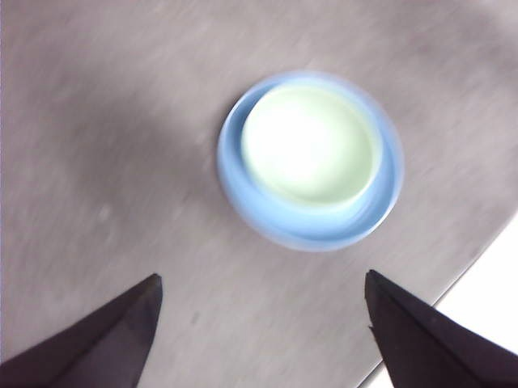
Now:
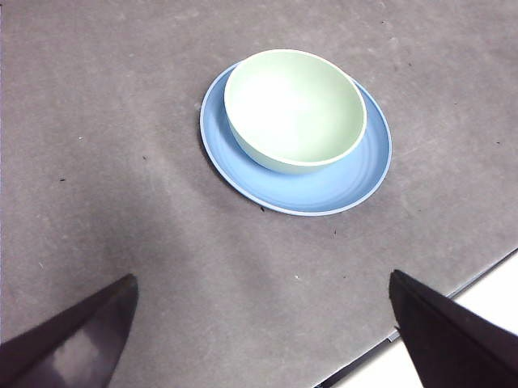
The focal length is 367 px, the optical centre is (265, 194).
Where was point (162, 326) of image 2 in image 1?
out of view
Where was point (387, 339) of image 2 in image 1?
out of view
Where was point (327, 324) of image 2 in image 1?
out of view
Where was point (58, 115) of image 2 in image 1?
out of view
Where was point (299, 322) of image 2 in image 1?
out of view
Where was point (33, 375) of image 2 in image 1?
on the gripper
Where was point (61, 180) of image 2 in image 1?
out of view
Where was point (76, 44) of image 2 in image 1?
out of view
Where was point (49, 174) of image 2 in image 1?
out of view
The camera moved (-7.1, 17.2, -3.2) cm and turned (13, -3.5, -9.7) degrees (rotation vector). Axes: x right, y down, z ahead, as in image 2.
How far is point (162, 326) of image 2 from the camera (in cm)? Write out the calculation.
Same point in image 1: out of view, so can't triangulate
Estimated depth ≈ 29.1 cm
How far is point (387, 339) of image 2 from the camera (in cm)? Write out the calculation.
Same point in image 1: out of view, so can't triangulate
Estimated depth ≈ 31.9 cm
